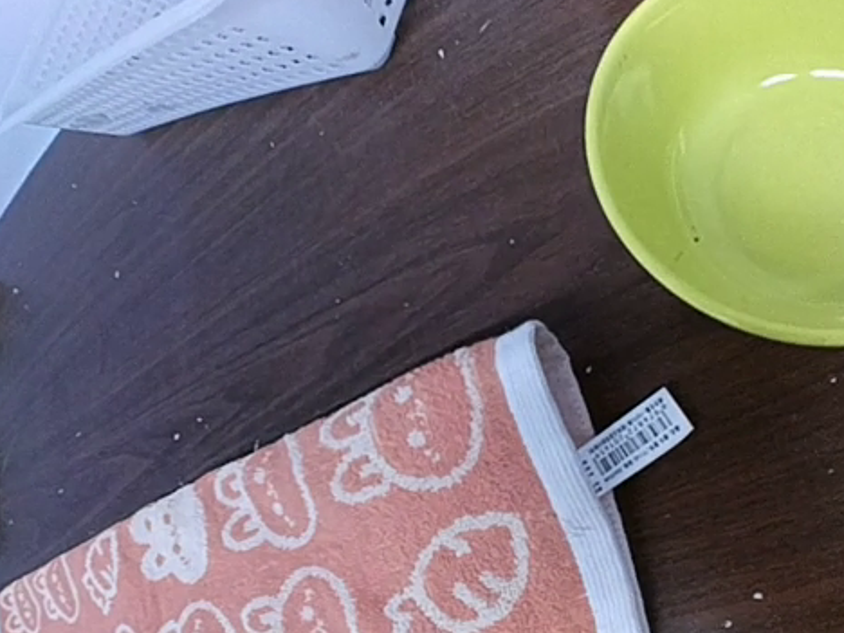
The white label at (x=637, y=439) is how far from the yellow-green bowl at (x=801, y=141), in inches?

4.0

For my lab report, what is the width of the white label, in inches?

0.6

